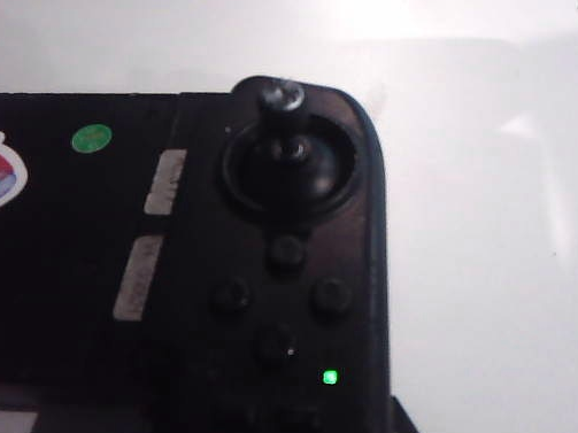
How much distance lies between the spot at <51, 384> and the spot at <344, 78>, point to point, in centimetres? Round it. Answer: The segment joining the spot at <51, 384> and the spot at <344, 78> has a length of 12 cm.
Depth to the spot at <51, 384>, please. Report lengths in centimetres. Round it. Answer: The spot at <51, 384> sits 10 cm from the camera.
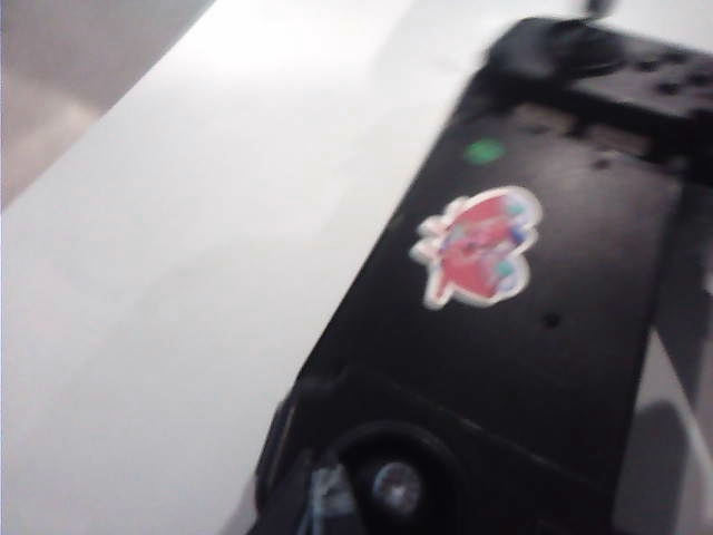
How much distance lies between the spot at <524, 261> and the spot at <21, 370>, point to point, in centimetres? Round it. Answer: The segment joining the spot at <524, 261> and the spot at <21, 370> has a length of 15 cm.
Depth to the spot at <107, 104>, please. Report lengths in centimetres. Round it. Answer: The spot at <107, 104> sits 21 cm from the camera.
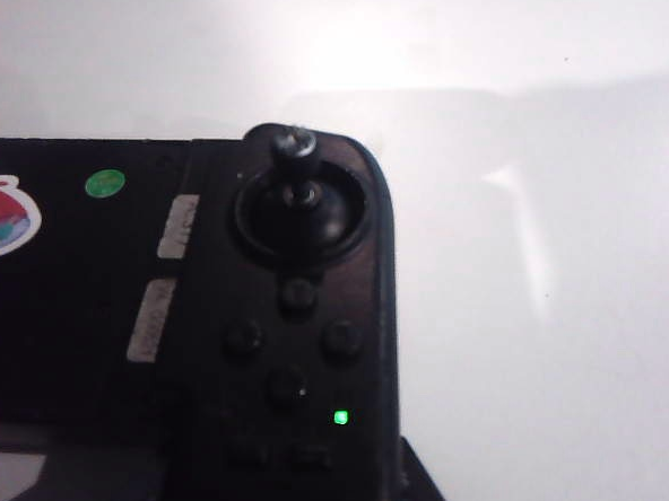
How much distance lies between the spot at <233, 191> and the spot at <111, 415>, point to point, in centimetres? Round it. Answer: The segment joining the spot at <233, 191> and the spot at <111, 415> has a length of 5 cm.
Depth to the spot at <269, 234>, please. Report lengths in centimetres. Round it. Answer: The spot at <269, 234> sits 11 cm from the camera.
